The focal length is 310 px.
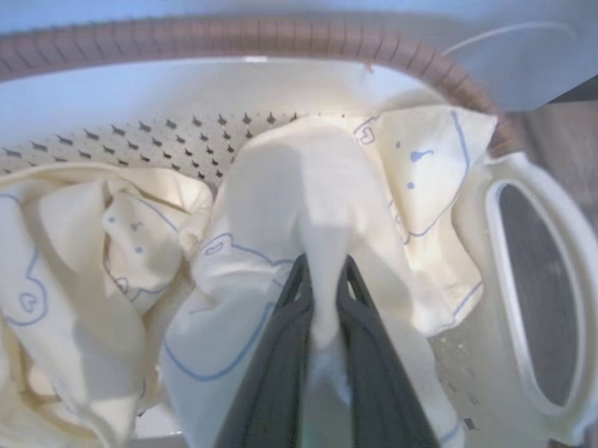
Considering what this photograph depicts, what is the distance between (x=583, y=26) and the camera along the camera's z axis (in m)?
0.152

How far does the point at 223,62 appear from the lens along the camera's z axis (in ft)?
0.408

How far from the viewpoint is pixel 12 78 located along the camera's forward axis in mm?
120

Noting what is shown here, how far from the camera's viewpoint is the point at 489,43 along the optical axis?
16.0 centimetres

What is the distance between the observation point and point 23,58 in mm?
115

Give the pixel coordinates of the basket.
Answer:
(180, 38)

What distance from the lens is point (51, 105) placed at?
0.444 feet

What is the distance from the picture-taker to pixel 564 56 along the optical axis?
7.36 inches

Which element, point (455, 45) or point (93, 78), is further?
point (455, 45)

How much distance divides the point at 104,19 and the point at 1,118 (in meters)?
0.070

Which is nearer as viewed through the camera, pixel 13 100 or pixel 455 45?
pixel 13 100

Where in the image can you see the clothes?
[316, 180]

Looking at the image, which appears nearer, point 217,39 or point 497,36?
point 217,39

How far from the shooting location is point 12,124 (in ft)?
0.461

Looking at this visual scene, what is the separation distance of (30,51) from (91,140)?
0.162ft

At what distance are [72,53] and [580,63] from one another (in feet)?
1.047

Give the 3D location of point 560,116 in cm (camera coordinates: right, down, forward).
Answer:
(34.4, -14.3, 36.0)

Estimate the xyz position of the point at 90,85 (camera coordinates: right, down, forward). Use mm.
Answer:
(-86, -57, 129)

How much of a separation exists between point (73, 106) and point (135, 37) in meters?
0.047
